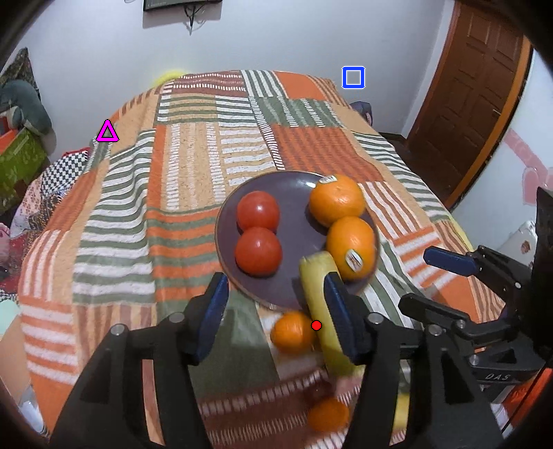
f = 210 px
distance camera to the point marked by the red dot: 16 cm
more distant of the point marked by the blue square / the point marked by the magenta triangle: the point marked by the blue square
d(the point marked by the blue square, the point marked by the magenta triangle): 155 cm
